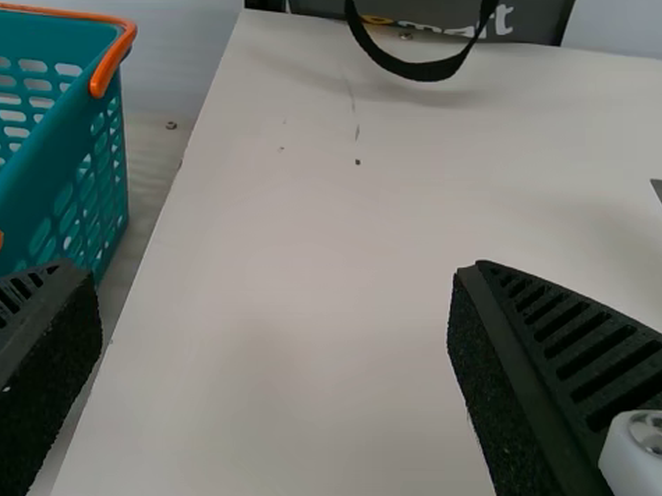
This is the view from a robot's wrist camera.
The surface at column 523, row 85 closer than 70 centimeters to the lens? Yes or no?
Yes
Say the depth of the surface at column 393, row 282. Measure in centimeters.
Depth: 34 centimeters.
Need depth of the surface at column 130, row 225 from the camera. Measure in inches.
The camera is 21 inches from the surface at column 130, row 225.
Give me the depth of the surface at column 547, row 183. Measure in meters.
That's 0.42 meters.
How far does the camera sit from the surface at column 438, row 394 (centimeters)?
Roughly 29 centimeters from the viewpoint.
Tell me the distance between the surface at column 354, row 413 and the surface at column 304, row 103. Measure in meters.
Straight line: 0.27 meters.
